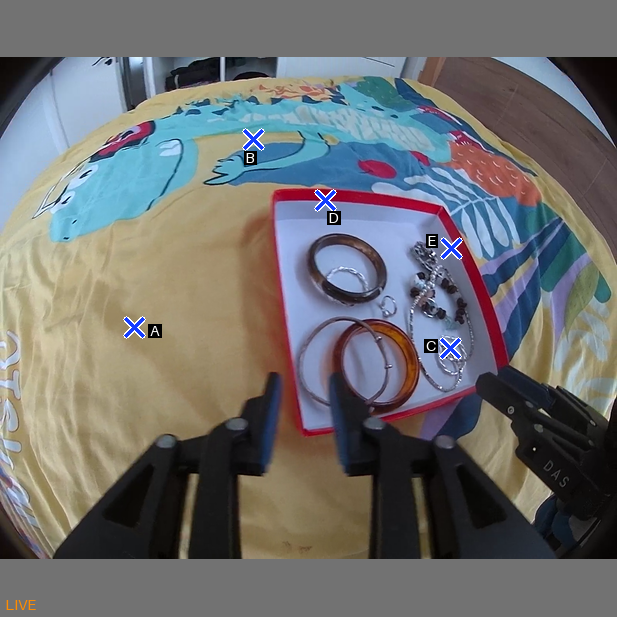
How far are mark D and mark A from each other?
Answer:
Mark D and mark A are 21.8 cm apart.
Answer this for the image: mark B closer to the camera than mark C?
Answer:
nope
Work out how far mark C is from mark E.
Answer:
The distance separating mark C and mark E is roughly 11.8 cm.
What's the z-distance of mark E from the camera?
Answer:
From the viewpoint of this photo, mark E is 23.1 cm away.
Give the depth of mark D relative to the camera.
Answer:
Relative to the camera, mark D sits at a depth of 21.6 cm.
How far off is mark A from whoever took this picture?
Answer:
Seen from the camera, mark A lies at a depth of 17.3 cm.
